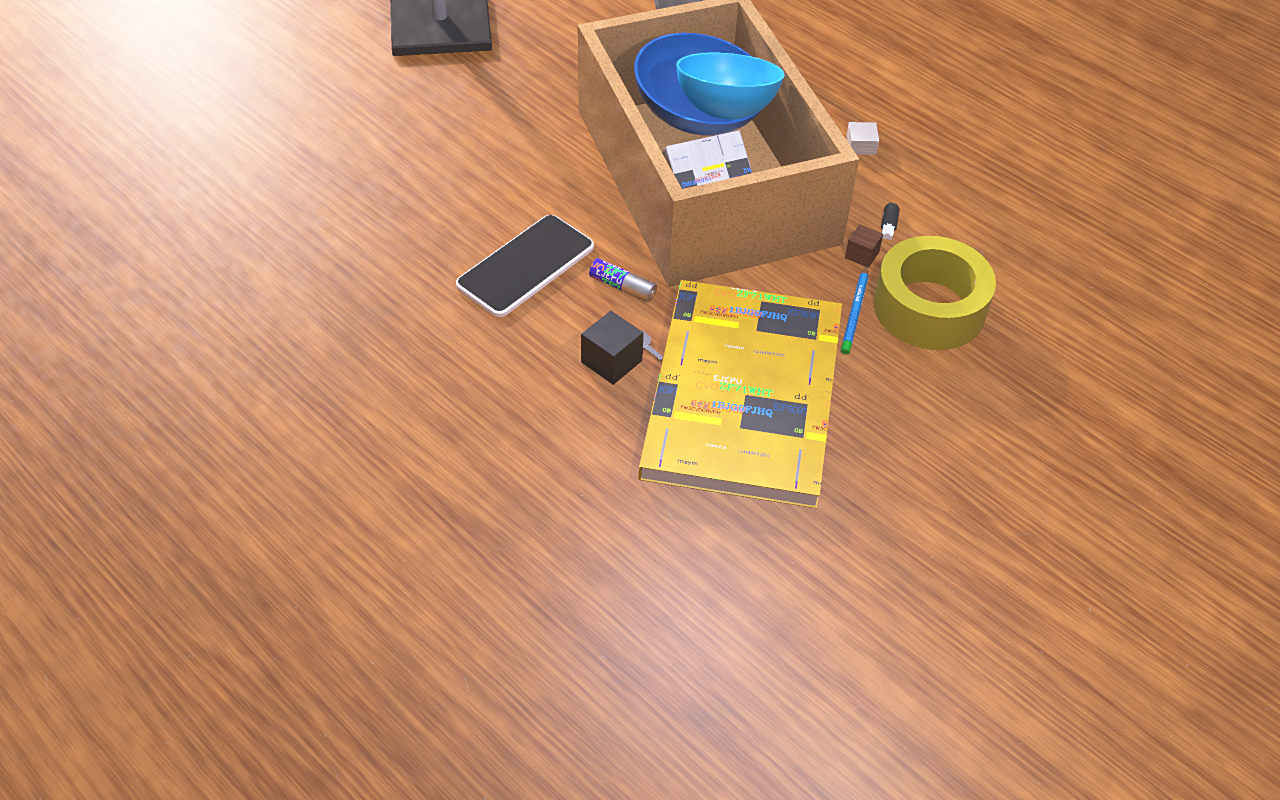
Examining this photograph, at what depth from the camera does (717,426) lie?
128.5 cm

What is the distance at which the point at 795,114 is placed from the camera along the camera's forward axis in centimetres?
147.2

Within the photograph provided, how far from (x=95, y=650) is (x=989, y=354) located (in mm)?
877

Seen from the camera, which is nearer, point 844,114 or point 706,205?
point 706,205

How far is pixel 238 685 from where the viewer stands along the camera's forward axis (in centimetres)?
112.7

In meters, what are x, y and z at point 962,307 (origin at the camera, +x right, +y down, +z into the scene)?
(0.318, -0.091, 1.353)

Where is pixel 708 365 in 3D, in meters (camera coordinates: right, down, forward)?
(0.067, -0.034, 1.333)

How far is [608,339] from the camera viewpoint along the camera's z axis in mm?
1321

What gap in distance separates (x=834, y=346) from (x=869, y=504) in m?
0.177

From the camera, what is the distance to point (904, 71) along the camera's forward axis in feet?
5.471

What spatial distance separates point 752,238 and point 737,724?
52.5cm

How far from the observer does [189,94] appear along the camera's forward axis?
160.5cm

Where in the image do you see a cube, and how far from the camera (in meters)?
(612,347), 1.315 meters

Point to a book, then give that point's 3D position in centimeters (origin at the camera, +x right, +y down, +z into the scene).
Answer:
(744,394), at (10.0, -0.5, 131.1)

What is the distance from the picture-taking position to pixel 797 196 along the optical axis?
1.391 m

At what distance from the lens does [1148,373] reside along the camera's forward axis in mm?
1369

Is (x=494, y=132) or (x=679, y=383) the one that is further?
(x=494, y=132)

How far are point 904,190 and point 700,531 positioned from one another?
1.704 feet

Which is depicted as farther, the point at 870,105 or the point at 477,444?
the point at 870,105
